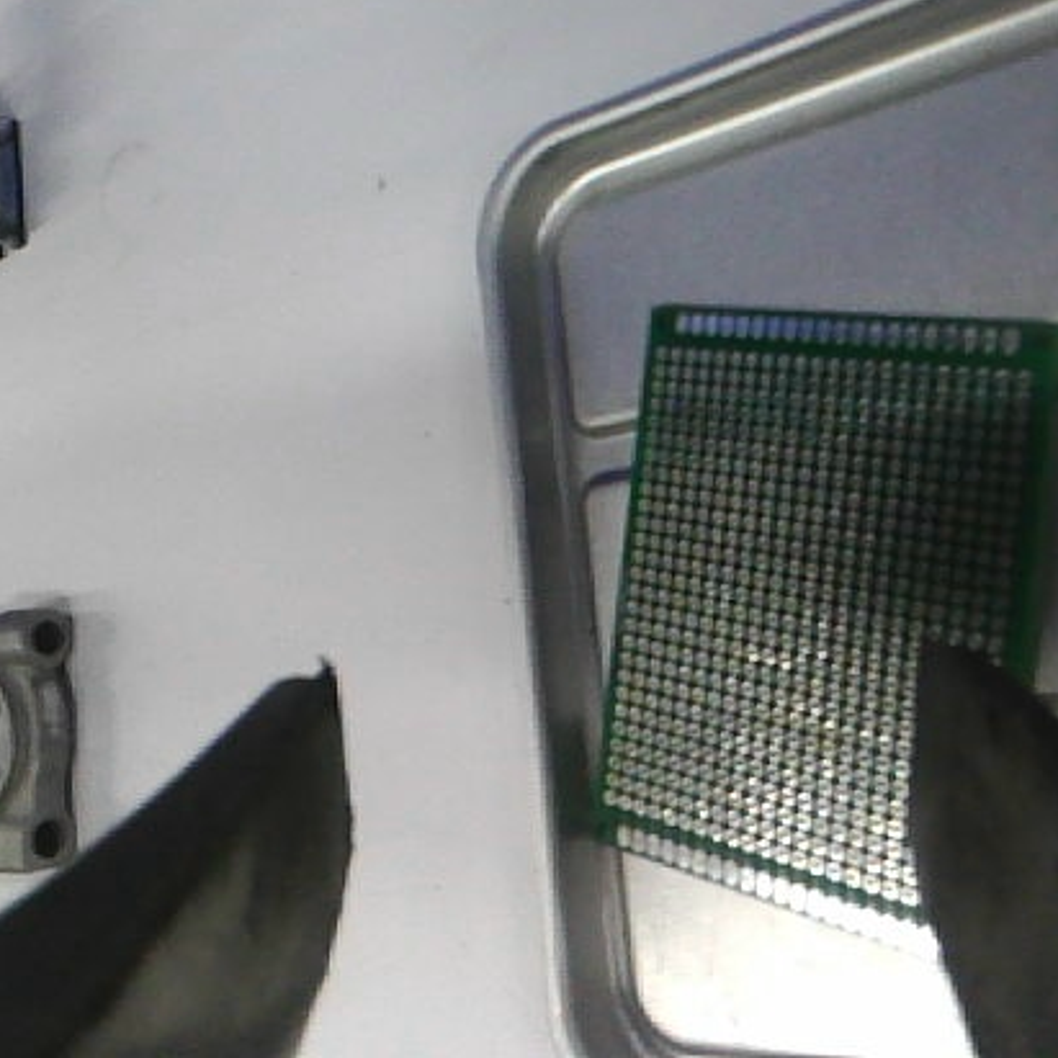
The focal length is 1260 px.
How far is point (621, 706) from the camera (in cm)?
18.5
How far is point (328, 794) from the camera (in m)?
0.108
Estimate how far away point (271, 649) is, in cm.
23.5
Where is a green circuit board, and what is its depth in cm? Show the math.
Pixel: (835, 510)
Edges: (794, 907), (863, 316)
Apparent span = √((863 − 794)² + (907 − 316)²) = 595 px
Real span ≈ 7.8 cm
Depth = focal length × real span ÷ apparent span = 1260 × 7.8 ÷ 595 = 16.5 cm
